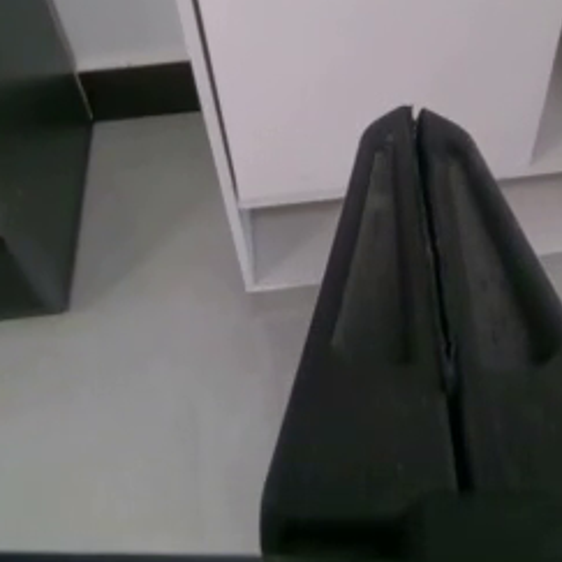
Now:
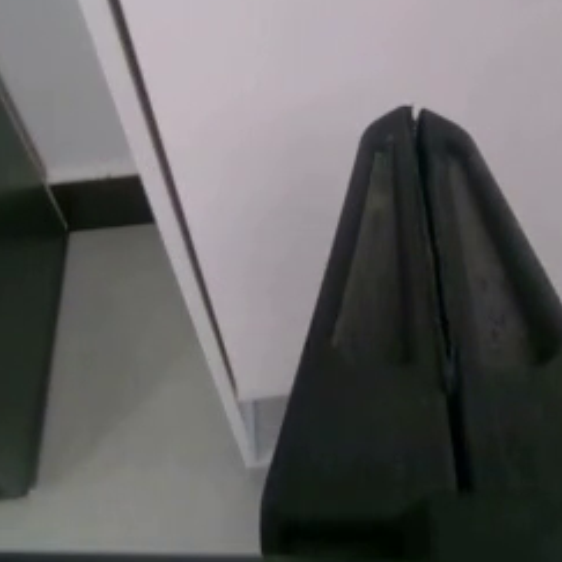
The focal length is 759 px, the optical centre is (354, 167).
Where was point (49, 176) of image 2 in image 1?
[78, 65]
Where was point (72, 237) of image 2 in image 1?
[96, 126]
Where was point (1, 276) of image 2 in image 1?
[41, 130]
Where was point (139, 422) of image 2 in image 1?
[157, 263]
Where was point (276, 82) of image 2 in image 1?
out of view
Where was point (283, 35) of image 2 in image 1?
out of view
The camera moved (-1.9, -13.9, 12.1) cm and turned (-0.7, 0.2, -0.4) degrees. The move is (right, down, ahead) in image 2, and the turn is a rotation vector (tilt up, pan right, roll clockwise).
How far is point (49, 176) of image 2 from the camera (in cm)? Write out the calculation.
Match in image 1: (78, 65)
Lens distortion: small
With the camera's turn undone = (78, 65) rotated by (0.7, -0.2, 0.4) degrees = (75, 53)
Disparity in y = 53 - 176 = -123 px
Pixels from centre = 53 - 167 = -114 px
Depth = (focal length × move down - pixels from centre × move ahead) / disparity = (759 × (-13.9) - (-114) × 12.1) / (-123) = (-10550.1 - (-1379.4)) / (-123) = -9170.7 / (-123) = 74.6 cm
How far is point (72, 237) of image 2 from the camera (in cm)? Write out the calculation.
Match in image 1: (96, 126)
Lens distortion: small
With the camera's turn undone = (96, 126) rotated by (0.7, -0.2, 0.4) degrees = (93, 115)
Disparity in y = 115 - 237 = -122 px
Pixels from centre = 115 - 167 = -52 px
Depth = (focal length × move down - pixels from centre × move ahead) / disparity = (759 × (-13.9) - (-52) × 12.1) / (-122) = (-10550.1 - (-629.2)) / (-122) = -9920.9 / (-122) = 81.3 cm
